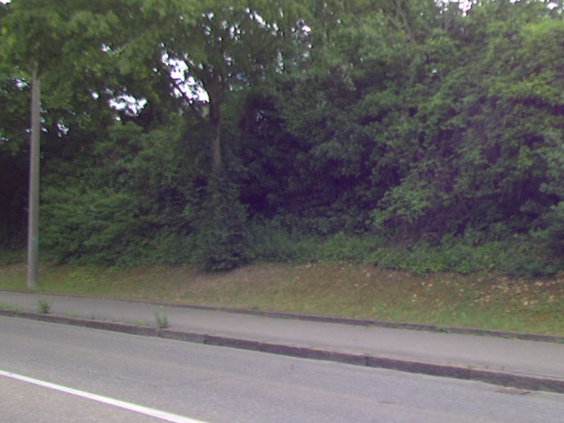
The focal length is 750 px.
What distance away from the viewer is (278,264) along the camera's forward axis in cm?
1866

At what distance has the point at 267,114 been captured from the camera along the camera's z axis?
64.9ft

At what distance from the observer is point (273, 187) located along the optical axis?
2028cm

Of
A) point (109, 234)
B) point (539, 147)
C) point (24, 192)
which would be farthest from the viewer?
point (24, 192)

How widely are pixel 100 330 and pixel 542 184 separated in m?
8.86

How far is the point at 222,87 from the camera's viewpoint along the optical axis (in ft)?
59.5

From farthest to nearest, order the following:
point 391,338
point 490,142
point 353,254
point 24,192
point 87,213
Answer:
point 24,192 → point 87,213 → point 353,254 → point 490,142 → point 391,338

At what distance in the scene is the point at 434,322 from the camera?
12411 millimetres

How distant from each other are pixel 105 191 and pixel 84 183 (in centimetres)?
151

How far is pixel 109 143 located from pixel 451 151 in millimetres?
15377

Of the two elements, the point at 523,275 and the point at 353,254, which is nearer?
the point at 523,275

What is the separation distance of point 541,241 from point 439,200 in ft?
8.59

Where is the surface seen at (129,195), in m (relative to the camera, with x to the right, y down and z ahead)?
(-4.68, -0.49, 24.49)

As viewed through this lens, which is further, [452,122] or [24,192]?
[24,192]

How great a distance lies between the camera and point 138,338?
13.6m

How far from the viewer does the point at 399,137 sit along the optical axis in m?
16.6

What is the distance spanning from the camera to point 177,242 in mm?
21746

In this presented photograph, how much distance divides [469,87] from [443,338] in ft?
19.6

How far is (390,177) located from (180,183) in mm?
7580

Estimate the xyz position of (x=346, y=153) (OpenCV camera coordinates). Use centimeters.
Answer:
(157, -135, 1785)

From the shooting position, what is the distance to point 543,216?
14088 mm

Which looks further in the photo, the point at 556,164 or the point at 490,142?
the point at 490,142

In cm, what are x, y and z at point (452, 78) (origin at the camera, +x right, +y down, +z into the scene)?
(363, -276, 1561)
